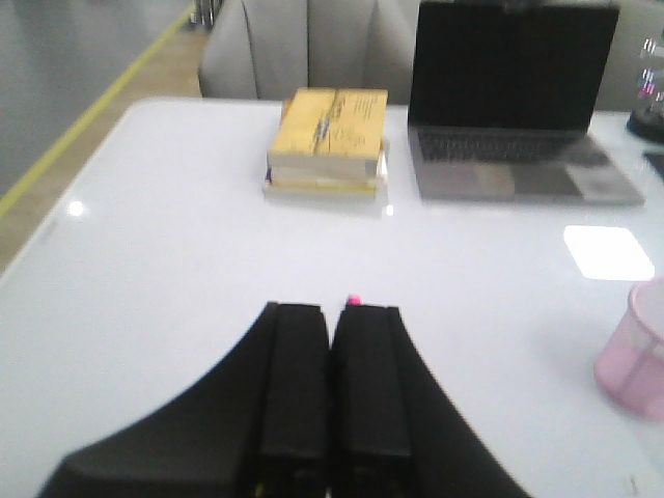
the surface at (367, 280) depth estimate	22.3 inches
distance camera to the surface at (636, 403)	17.2 inches
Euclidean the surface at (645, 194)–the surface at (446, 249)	12.6 inches
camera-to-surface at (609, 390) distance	17.9 inches
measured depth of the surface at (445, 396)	3.4 inches
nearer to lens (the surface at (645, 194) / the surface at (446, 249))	The surface at (446, 249)
